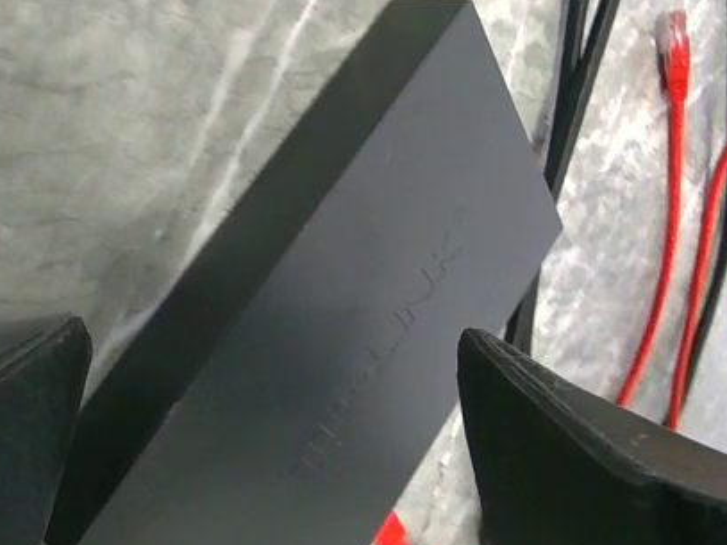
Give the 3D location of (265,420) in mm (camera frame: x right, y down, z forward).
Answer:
(-23, 35, 164)

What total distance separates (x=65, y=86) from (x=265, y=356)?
71mm

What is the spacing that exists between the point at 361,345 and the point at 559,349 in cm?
17.7

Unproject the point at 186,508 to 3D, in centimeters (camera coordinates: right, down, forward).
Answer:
(-3.9, 5.2, 15.3)

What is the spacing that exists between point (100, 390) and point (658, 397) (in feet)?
1.306

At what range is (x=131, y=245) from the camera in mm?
152

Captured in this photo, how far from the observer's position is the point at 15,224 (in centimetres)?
13.2

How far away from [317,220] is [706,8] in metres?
0.284

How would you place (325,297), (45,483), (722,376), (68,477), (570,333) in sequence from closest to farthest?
(45,483), (68,477), (325,297), (570,333), (722,376)

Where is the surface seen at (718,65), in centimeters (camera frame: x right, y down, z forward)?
(18.6, -10.9, 38.1)

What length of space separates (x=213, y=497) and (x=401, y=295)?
0.070 m

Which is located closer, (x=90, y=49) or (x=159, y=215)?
(x=90, y=49)

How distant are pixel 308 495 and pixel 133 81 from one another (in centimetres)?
11.2

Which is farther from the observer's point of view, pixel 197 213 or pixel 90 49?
pixel 197 213

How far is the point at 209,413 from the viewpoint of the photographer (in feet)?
0.491

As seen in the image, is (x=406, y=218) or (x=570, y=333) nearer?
(x=406, y=218)

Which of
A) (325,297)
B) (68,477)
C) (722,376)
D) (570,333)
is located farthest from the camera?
(722,376)

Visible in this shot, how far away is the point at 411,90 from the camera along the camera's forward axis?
0.168 meters

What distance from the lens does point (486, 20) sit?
8.83 inches

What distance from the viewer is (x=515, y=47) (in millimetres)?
240

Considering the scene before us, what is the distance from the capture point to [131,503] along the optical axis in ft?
0.461

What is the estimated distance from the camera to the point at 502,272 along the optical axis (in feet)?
0.735

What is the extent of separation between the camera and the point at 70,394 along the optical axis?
13.8 centimetres
